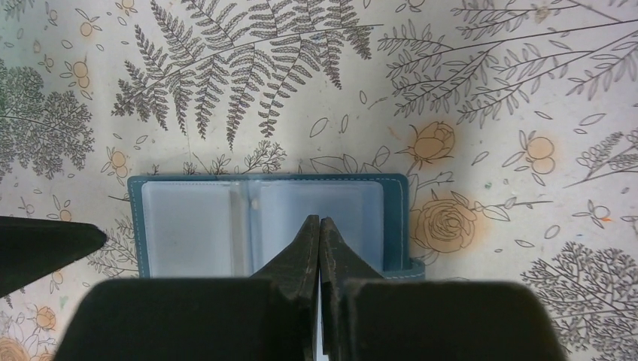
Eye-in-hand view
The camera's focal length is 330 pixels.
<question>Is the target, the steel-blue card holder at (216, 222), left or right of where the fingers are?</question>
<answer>left</answer>
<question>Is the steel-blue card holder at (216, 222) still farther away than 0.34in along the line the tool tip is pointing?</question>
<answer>yep</answer>
